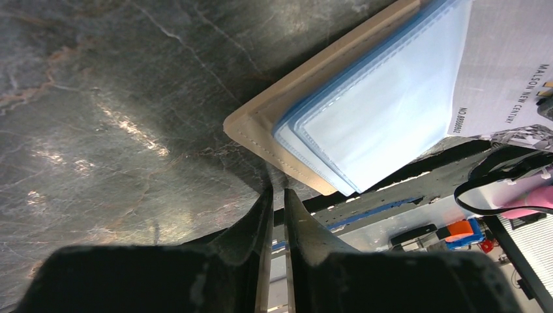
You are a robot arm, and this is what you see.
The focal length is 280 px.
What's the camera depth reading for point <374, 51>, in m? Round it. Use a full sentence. Point <374, 51> is at a depth of 0.07 meters.
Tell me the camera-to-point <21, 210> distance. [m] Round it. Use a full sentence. Along the camera's viewing axis, point <21, 210> is 0.10 meters out.
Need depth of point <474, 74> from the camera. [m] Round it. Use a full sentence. The z-distance from the camera to point <474, 74> is 0.09 meters.
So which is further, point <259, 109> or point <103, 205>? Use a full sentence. Between point <259, 109> and point <103, 205>, the more distant from the lens is point <103, 205>.
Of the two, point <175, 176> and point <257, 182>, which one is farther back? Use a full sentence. Seen from the camera, of point <175, 176> and point <257, 182> the further one is point <257, 182>.
